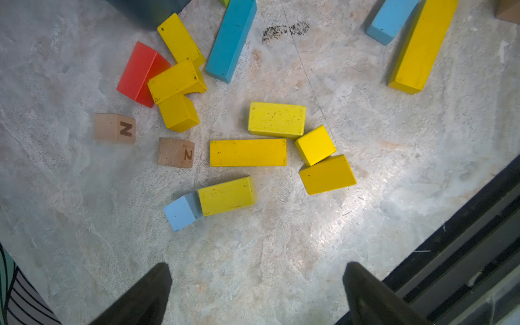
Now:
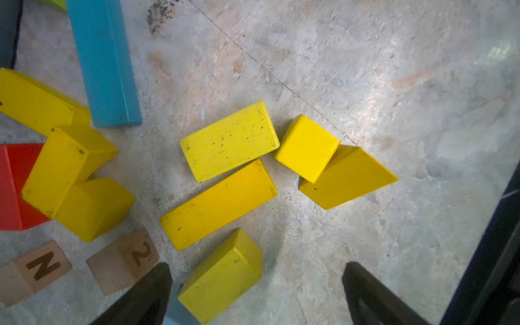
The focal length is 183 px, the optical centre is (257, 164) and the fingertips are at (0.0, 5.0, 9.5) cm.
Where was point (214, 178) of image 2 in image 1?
[257, 133]
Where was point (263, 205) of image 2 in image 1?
[273, 169]
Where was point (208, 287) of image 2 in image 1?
[219, 192]
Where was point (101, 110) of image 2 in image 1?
[216, 62]
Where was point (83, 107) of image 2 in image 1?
[202, 56]
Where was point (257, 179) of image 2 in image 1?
[278, 149]
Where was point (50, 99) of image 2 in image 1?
[190, 41]
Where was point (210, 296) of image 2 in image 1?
[218, 199]
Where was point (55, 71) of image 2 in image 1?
[198, 29]
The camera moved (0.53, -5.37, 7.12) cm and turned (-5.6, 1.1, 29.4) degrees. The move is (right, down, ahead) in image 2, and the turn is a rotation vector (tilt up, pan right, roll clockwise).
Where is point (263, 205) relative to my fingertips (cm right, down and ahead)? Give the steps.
In image 1: (273, 169)
Lens distortion: small
Without the rotation = (273, 169) rotated by (5.6, -1.1, -29.4) degrees = (266, 144)
Disparity in y = 144 - 205 = -61 px
Pixels from centre = 144 - 164 = -20 px
Depth = (focal length * move down - pixels from centre * move ahead) / disparity = (183 * (-5.37) - (-20) * 7.12) / (-61) = (-982.71 - (-142.4)) / (-61) = -840.31 / (-61) = 13.8 cm
Right of the camera ~ 0.4 cm
Down from the camera ~ 2.9 cm
Offset = (right, down, depth) - fingertips = (0.4, 2.9, 13.8) - (0.0, 5.0, 9.5) = (0.4, -2.1, 4.3) cm
Would closing now pinch that exact spot? no
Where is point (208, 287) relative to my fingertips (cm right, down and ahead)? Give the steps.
In image 1: (219, 192)
Lens distortion: small
Without the rotation = (219, 192) rotated by (5.6, -1.1, -29.4) degrees = (230, 190)
Disparity in y = 190 - 287 = -97 px
Pixels from centre = 190 - 164 = 26 px
Depth = (focal length * move down - pixels from centre * move ahead) / disparity = (183 * (-5.37) - 26 * 7.12) / (-97) = (-982.71 - 185.12) / (-97) = -1167.83 / (-97) = 12.0 cm
Right of the camera ~ -3.3 cm
Down from the camera ~ 7.6 cm
Offset = (right, down, depth) - fingertips = (-3.3, 7.6, 12.0) - (0.0, 5.0, 9.5) = (-3.3, 2.6, 2.5) cm
Would closing now pinch that exact spot? no
